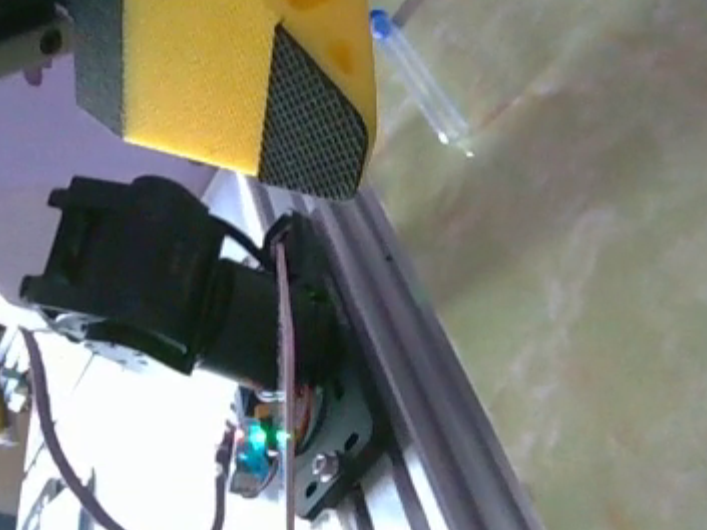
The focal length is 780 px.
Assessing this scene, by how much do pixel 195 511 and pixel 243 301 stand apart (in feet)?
0.63

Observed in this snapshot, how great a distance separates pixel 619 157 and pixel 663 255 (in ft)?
0.16

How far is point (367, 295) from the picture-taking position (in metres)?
0.41

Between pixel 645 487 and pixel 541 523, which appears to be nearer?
pixel 645 487

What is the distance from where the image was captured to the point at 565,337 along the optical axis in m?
0.29

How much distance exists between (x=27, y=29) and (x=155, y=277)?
0.21 meters

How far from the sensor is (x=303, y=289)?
0.43 meters

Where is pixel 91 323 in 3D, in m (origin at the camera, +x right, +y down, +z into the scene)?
(-0.119, 0.026, 0.344)

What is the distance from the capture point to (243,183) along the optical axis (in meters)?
0.63

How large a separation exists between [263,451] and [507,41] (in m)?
0.25

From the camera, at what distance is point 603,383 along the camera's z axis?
26.9 centimetres

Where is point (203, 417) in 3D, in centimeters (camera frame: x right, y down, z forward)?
(-10.7, 10.8, 54.5)

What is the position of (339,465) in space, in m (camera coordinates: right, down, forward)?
(-0.007, 0.094, 0.364)

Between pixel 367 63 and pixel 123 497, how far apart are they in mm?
586

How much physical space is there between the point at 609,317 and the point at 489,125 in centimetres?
13.3

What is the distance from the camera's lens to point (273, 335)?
39.3 cm

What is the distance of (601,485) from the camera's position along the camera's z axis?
25.4 cm

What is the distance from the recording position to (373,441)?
1.169ft

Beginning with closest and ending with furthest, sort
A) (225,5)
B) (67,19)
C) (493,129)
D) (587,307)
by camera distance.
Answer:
(225,5)
(67,19)
(587,307)
(493,129)

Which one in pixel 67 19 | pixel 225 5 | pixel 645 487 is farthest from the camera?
pixel 645 487

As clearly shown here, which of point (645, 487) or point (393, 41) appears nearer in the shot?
point (645, 487)

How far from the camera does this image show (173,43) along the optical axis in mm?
133

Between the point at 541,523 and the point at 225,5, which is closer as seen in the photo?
the point at 225,5
